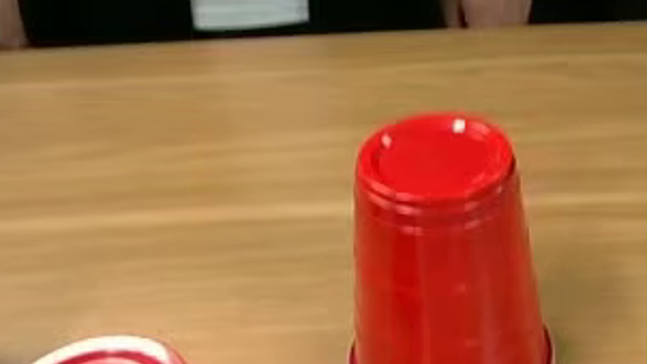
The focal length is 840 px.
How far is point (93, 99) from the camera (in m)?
0.617
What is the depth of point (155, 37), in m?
0.720
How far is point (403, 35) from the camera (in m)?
0.667
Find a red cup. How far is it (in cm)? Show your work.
Location: (453, 343)
Edges: (356, 271), (532, 271)
Span in pixels = 532 - 356 = 176 px
Physical span ≈ 7.3 cm
Distance from the camera = focal length × physical span / span in pixels = 840 × 7.3 / 176 = 34.8 cm
